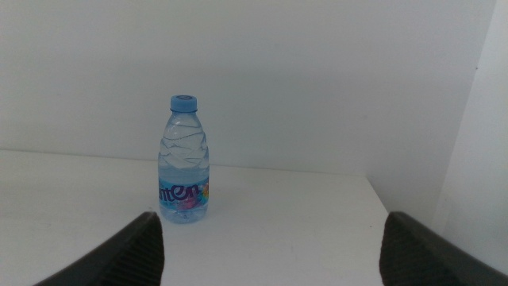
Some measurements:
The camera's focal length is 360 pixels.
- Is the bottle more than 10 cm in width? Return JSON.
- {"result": false}
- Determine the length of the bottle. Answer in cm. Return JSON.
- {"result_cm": 16.5}
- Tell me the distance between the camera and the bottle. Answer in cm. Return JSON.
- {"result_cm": 44.7}
